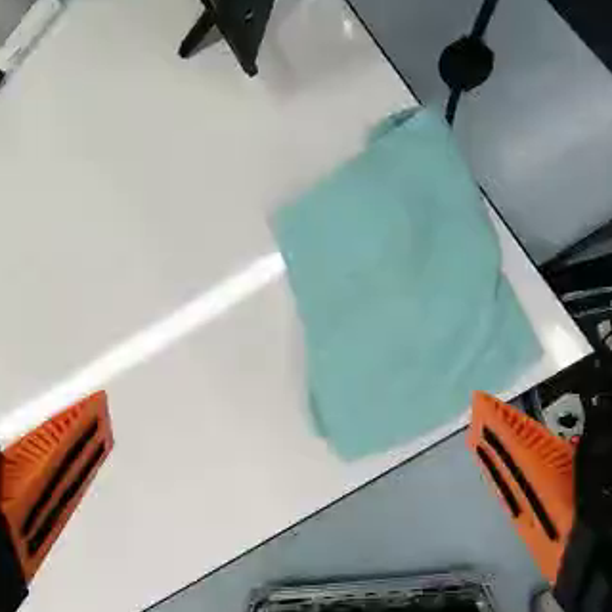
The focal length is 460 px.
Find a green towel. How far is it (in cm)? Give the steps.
Pixel: (412, 316)
Endpoints: (344, 166), (441, 423)
Size in the image = √((441 - 344)² + (423 - 166)²) = 275 px
Physical size ≈ 22.3 cm
Depth = focal length · physical size / size in the image = 460 · 22.3 / 275 = 37.3 cm
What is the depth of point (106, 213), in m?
0.435
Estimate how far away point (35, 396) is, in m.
0.431
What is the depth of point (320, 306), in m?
0.380
